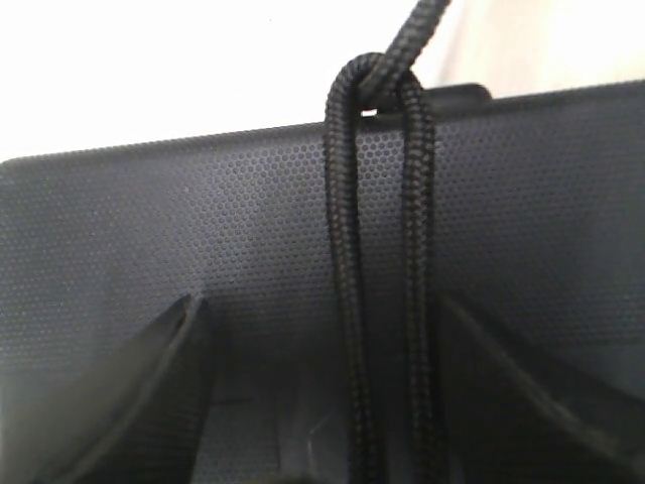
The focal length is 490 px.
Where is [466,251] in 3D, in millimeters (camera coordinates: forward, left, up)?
(117, -34, -8)

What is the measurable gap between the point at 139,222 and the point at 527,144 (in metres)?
0.095

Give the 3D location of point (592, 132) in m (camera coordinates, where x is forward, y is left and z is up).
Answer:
(0.115, -0.062, 0.020)

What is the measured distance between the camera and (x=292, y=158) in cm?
11.8

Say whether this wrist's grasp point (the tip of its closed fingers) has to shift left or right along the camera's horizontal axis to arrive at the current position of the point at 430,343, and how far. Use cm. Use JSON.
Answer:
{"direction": "right", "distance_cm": 2.4}

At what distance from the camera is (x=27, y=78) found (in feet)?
0.640

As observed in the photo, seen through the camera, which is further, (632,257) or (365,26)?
(365,26)

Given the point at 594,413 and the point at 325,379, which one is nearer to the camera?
the point at 594,413

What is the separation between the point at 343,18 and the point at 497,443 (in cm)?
14.5

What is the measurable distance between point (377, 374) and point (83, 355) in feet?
0.240

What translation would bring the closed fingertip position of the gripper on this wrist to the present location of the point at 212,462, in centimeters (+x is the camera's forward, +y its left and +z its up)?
(0.2, 2.8, -2.7)

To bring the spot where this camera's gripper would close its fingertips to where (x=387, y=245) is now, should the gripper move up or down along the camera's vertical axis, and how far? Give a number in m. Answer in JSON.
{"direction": "up", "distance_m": 0.026}

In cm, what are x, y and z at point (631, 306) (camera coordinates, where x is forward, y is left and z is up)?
(11.4, -7.0, -2.0)

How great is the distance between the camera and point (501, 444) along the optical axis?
0.080m

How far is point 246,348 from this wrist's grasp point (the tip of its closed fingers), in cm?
2.0

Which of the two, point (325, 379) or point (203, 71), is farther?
point (203, 71)

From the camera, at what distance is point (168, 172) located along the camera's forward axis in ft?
0.399

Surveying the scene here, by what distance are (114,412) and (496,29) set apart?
0.164m

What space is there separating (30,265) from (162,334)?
5.6cm

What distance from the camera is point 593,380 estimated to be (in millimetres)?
76

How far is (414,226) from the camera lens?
0.372 ft

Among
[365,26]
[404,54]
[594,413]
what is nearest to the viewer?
[594,413]

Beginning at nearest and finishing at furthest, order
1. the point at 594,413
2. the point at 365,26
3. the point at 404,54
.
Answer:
the point at 594,413 < the point at 404,54 < the point at 365,26

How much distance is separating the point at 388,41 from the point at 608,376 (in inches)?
4.77

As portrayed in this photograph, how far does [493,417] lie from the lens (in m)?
0.083

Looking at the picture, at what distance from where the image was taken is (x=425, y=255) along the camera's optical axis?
114mm

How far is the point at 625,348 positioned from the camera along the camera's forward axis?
11.3 cm
